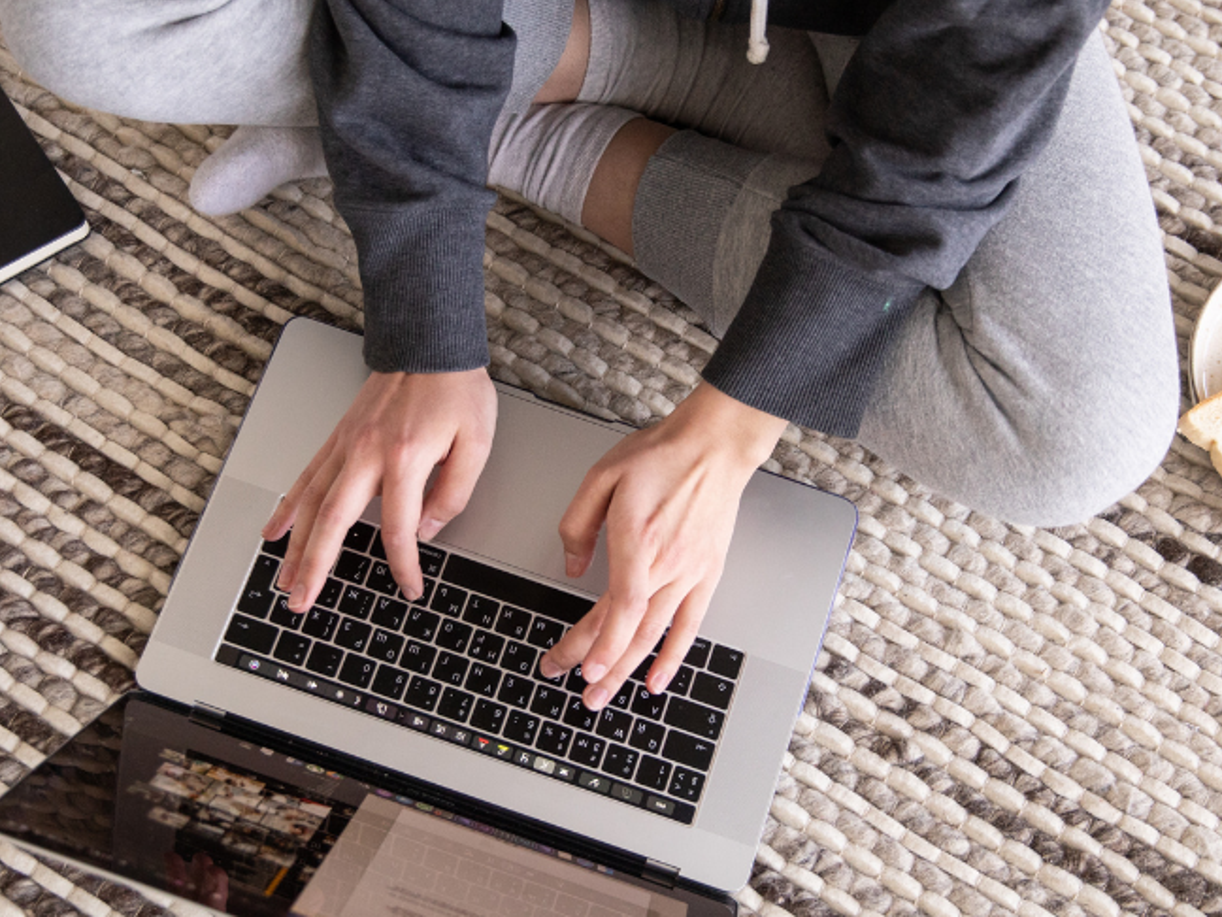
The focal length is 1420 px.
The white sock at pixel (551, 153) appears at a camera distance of 82.9 centimeters.
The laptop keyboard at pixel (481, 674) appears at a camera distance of 74.3 centimeters.
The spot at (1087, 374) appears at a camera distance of 71.8 centimeters.
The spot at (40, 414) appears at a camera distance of 83.1 centimeters.
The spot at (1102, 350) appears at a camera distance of 72.2 centimeters.
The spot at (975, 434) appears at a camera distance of 73.7 centimeters.
